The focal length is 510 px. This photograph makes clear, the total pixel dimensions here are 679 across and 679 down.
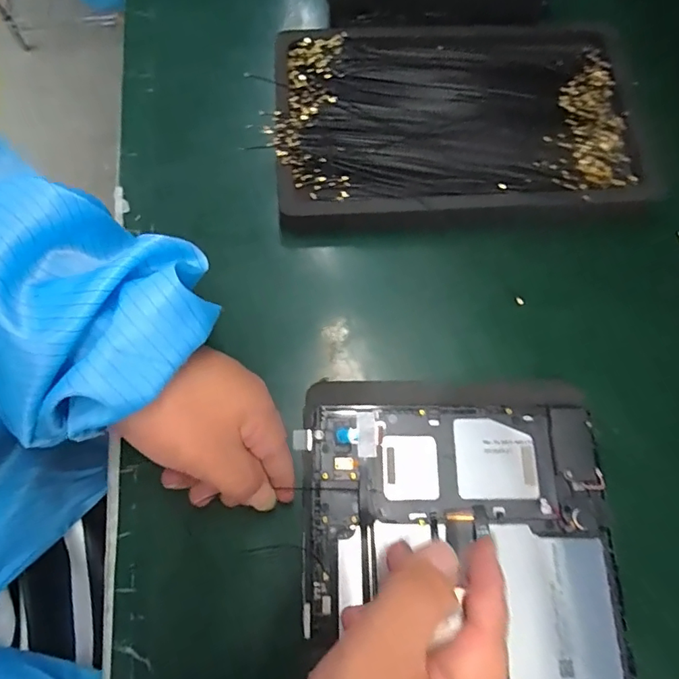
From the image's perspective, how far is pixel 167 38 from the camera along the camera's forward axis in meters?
0.380

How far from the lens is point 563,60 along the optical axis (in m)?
0.373

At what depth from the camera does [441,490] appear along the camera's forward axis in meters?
0.265

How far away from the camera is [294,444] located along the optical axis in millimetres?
273

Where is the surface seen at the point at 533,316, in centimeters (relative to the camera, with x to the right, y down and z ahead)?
(12.2, -1.4, 32.3)

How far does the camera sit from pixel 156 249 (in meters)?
0.220

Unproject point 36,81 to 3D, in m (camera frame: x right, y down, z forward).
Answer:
(-0.839, -0.716, 1.387)

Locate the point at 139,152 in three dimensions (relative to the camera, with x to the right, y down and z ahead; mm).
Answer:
(-140, -131, 352)

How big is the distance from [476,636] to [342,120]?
1.008 ft

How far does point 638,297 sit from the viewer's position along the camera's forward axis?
0.331 meters

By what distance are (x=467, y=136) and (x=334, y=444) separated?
22.7 cm

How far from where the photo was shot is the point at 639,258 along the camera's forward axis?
0.334 meters

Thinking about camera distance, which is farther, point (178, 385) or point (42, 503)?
point (42, 503)

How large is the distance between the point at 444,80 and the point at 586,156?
111 millimetres

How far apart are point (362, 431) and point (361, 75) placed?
0.252 metres

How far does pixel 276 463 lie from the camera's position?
0.262 meters

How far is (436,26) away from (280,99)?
129 mm

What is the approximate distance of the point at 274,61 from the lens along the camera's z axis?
1.175 ft

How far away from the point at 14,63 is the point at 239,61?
1394mm

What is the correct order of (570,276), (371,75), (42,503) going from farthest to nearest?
(371,75) → (570,276) → (42,503)

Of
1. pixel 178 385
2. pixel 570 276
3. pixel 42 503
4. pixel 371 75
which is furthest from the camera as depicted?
pixel 371 75

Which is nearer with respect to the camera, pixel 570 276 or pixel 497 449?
pixel 497 449

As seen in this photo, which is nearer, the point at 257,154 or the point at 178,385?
the point at 178,385
